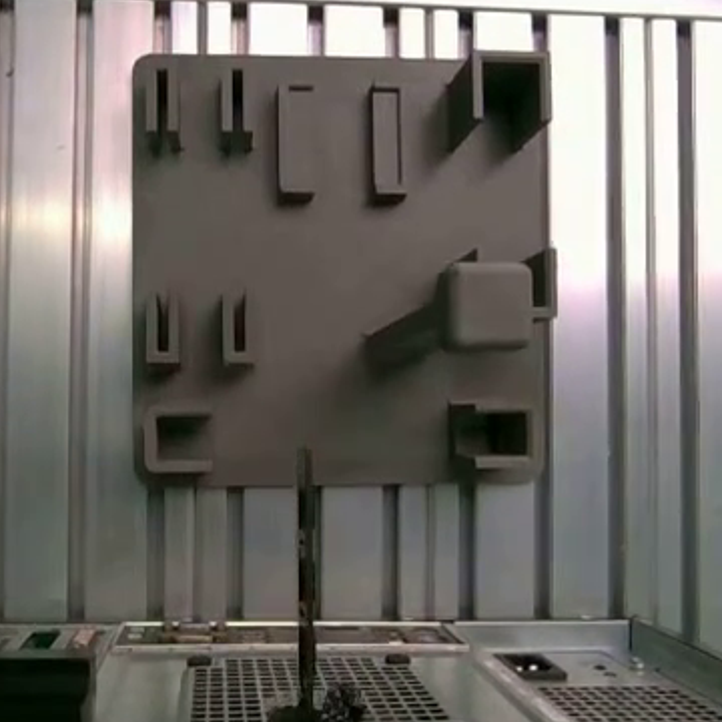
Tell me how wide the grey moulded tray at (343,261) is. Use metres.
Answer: Close to 0.202 metres.
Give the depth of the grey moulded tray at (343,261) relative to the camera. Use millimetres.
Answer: It's 400 millimetres away.
